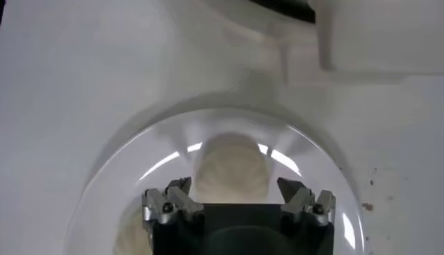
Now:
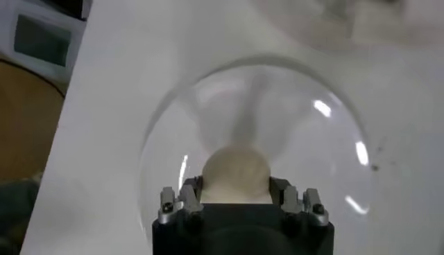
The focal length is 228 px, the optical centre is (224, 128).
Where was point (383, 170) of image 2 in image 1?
[378, 207]
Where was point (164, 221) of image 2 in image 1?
on the gripper
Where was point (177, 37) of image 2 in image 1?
[102, 86]
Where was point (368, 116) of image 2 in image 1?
[350, 145]
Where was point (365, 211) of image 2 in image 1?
out of view
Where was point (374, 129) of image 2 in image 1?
[359, 160]
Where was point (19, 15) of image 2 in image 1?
out of view
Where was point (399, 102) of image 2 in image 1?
[386, 122]
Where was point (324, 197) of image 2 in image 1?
hidden
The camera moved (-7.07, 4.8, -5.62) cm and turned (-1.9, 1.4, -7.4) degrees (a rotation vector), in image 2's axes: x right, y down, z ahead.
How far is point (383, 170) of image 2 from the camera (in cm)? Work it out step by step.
Match in image 1: (378, 207)
Lens distortion: small
With the camera's turn undone = (378, 207) rotated by (1.9, -1.4, 7.4) degrees = (358, 216)
Disparity in y = 216 - 170 = 46 px
Pixels from centre = 216 - 128 = 88 px
Depth = (focal length * move down - pixels from centre * move ahead) / disparity = (228 * 4.8 - 88 * (-5.62)) / 46 = (1094.4 - (-494.56)) / 46 = 1588.96 / 46 = 34.5 cm
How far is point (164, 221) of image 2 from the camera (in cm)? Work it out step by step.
Match in image 1: it moves with the camera, so can't triangulate
Depth by eye ~ 14.0 cm
